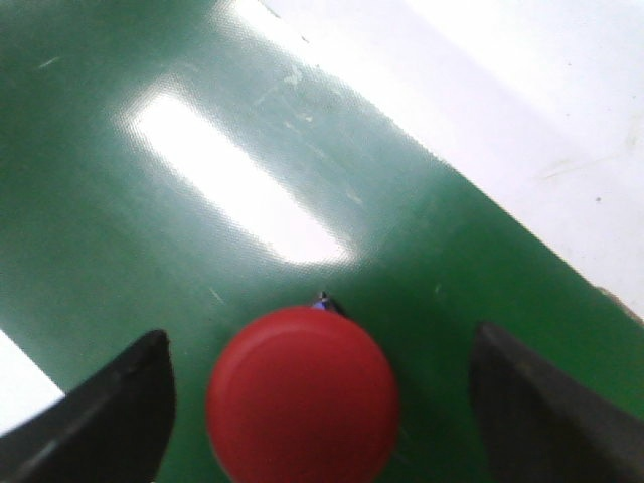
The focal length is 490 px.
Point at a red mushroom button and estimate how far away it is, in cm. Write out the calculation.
Pixel: (302, 390)
Edges: (207, 387), (397, 387)
Span in pixels = 397 − 207 = 190 px
Physical span ≈ 4.4 cm
Depth = focal length × physical span / span in pixels = 490 × 4.4 / 190 = 11.3 cm
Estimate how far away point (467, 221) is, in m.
0.173
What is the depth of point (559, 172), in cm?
24.8
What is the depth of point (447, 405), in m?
0.167
